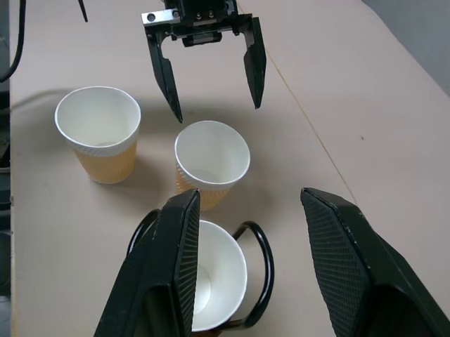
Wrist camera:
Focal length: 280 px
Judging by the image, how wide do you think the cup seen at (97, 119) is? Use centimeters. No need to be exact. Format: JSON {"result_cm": 7}
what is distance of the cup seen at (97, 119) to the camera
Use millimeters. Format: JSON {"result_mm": 289}
